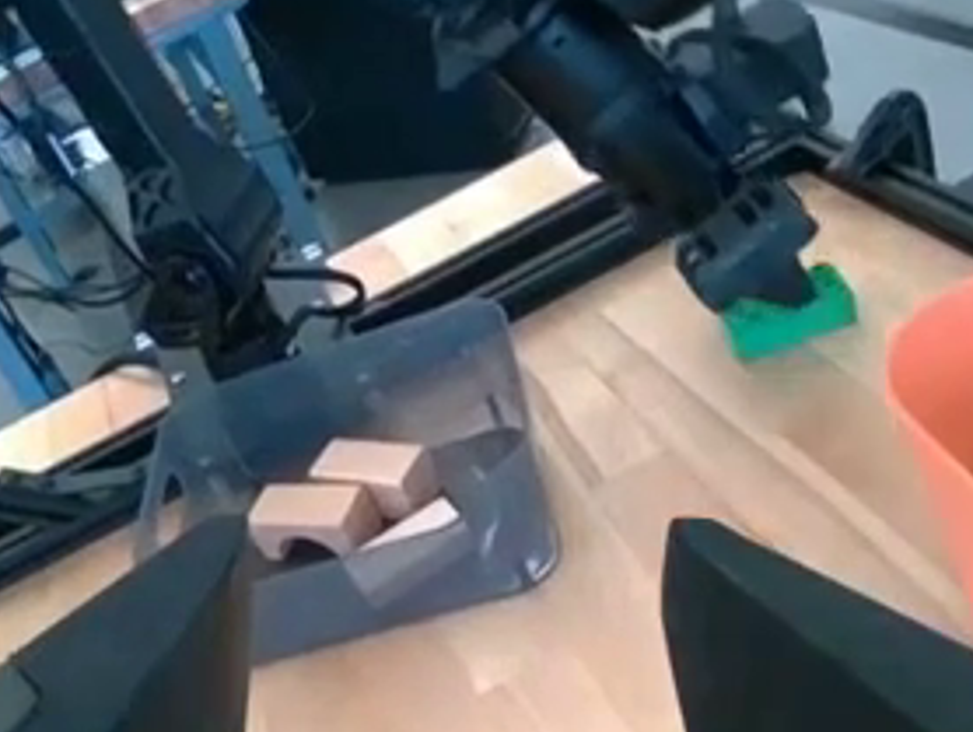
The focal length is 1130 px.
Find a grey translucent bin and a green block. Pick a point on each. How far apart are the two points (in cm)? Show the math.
Grey translucent bin: at (418, 380), depth ≈ 63.4 cm
Green block: at (768, 327), depth ≈ 57.8 cm
Gap across the image ≈ 17.8 cm
Depth gap = 63.4 - 57.8 = 5.6 cm
Distance = √(gap across the image² + depth gap²) = √(17.8² + 5.6²) = 18.7 cm
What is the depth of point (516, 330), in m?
0.683
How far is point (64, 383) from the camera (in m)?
2.148
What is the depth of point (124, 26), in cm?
58.1
